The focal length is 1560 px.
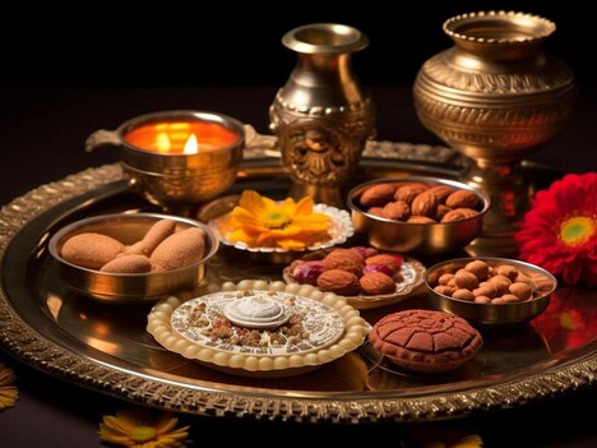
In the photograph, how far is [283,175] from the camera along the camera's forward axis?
8.05 ft

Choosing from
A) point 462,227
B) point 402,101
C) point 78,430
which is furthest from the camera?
point 402,101

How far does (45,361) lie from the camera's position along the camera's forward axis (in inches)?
70.7

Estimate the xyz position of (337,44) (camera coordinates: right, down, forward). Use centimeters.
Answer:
(6, -26, 226)

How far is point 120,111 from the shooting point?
2767 millimetres

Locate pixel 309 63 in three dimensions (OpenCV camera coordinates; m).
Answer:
(0.02, -0.23, 2.21)

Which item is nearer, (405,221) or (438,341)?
(438,341)

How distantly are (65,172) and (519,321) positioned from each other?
90cm

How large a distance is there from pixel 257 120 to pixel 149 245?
76cm

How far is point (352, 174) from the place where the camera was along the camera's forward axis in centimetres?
229

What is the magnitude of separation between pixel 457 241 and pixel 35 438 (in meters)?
0.66

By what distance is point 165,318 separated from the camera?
1.87m

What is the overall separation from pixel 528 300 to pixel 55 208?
762 millimetres

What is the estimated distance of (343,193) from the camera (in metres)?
2.34

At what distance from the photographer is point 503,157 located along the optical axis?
2219 millimetres

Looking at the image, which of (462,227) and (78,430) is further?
(462,227)

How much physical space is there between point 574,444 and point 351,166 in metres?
0.69

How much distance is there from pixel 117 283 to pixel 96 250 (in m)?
0.08

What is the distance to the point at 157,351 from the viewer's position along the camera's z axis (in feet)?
6.11

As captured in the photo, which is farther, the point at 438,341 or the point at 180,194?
the point at 180,194

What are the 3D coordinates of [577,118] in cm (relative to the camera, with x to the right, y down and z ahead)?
(50, -19, 277)

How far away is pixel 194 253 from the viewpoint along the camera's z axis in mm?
1982

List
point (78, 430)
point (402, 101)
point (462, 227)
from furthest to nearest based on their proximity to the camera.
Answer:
point (402, 101) > point (462, 227) > point (78, 430)
